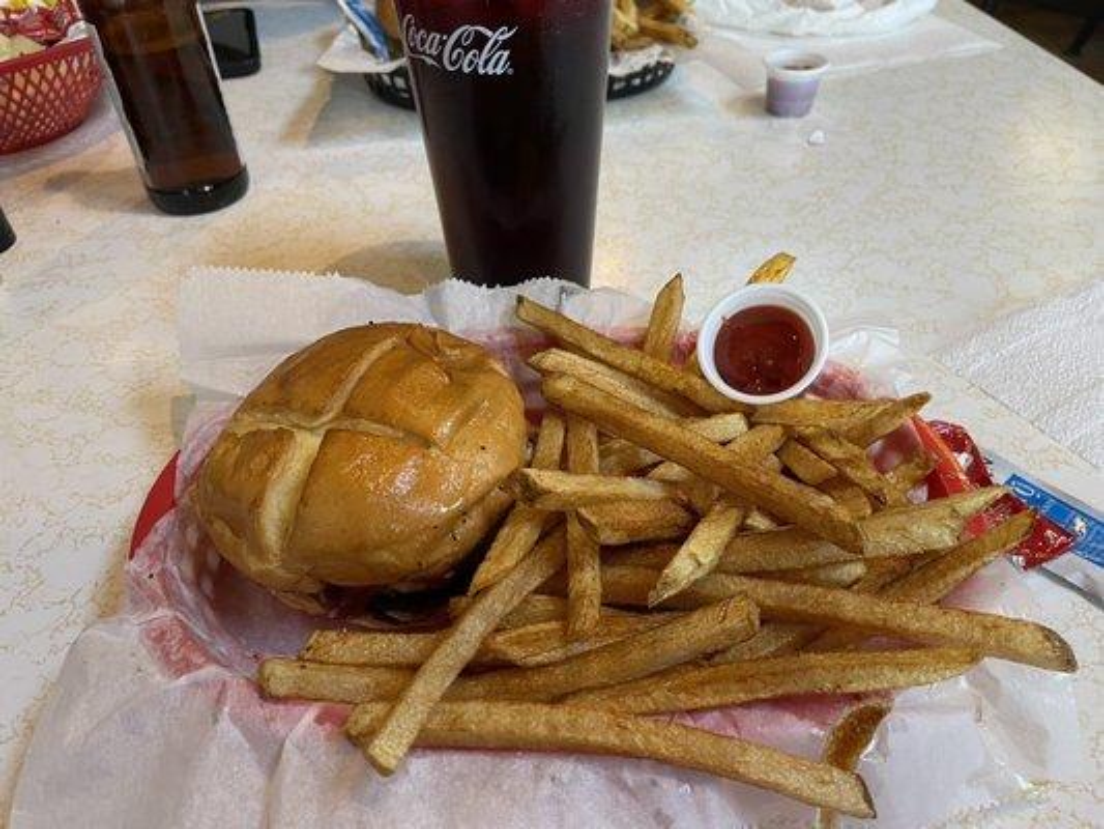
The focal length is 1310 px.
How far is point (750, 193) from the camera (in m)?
0.635
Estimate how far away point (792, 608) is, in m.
0.364
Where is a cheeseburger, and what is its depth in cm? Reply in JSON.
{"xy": [365, 461], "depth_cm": 39.2}
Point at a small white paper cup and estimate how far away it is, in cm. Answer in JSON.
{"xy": [754, 301], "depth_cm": 44.4}
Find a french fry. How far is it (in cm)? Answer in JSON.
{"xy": [624, 745], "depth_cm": 34.1}
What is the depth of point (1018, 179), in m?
0.628
